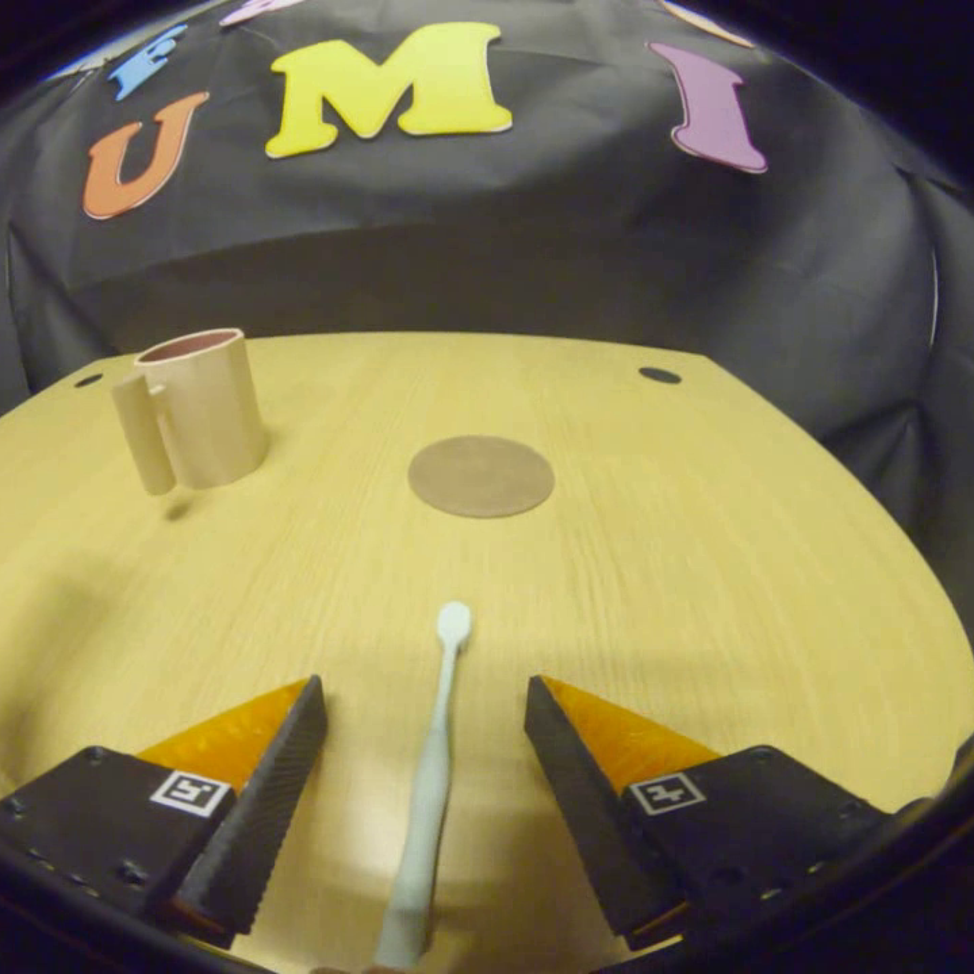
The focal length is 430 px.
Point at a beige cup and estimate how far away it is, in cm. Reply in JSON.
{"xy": [183, 397], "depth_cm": 22.3}
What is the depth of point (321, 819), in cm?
10.3
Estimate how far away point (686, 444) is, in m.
0.302
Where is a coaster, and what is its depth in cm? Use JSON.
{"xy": [476, 475], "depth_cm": 26.6}
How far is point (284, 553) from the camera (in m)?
0.211
